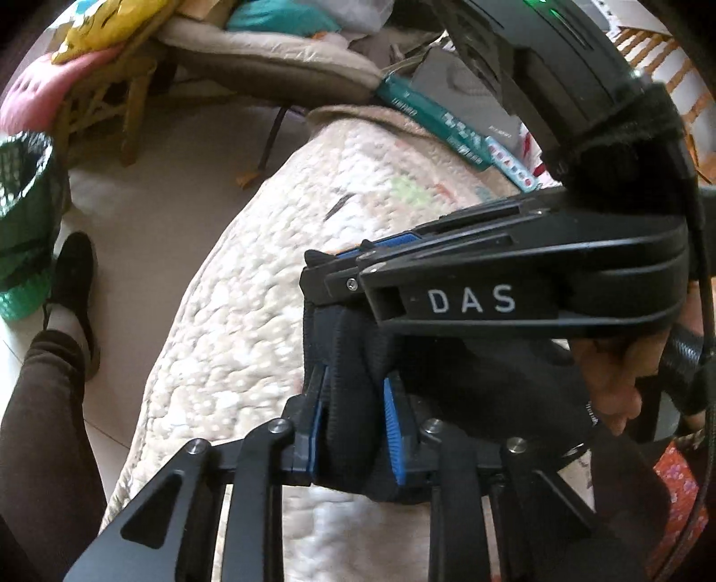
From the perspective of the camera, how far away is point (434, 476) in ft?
0.194

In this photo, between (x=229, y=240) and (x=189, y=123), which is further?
(x=189, y=123)

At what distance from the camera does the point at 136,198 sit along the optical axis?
462mm

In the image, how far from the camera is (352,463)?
0.091 metres

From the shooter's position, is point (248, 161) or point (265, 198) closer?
point (265, 198)

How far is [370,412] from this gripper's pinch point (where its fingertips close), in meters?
0.030

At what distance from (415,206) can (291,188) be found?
0.519ft

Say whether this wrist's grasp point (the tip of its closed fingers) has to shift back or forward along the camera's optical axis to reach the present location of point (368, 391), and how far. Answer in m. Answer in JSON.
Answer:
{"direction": "back", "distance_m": 0.024}

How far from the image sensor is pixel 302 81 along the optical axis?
40.1 centimetres

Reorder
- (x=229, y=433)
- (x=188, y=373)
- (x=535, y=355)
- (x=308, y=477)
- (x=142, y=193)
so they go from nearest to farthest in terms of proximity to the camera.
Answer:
(x=308, y=477) → (x=229, y=433) → (x=188, y=373) → (x=535, y=355) → (x=142, y=193)

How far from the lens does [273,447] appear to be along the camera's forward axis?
0.067 metres

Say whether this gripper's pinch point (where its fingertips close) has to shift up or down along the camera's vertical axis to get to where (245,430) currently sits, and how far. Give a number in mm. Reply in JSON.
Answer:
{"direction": "down", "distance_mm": 32}

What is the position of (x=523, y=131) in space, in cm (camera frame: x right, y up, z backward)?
(52.7, 53.2, -62.6)

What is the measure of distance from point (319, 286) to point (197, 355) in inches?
3.74

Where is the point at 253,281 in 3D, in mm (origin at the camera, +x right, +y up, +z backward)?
(-72, 13, -183)

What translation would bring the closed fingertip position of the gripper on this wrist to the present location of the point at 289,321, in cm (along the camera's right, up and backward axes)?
(-4.2, 2.2, -4.0)

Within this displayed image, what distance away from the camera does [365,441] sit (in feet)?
0.316

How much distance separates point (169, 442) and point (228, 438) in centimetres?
3.9

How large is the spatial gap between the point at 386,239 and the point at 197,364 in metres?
0.133

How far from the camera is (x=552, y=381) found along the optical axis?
0.868 feet

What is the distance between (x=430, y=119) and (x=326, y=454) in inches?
25.52

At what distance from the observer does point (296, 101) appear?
471 mm

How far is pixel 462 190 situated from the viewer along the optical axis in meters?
0.525

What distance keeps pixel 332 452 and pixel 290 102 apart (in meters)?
0.656

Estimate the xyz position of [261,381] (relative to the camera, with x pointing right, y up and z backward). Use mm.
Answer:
(-53, -45, -143)

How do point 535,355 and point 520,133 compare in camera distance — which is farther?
point 520,133

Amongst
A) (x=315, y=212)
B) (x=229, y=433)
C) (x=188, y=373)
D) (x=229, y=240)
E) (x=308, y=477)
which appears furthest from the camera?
(x=315, y=212)
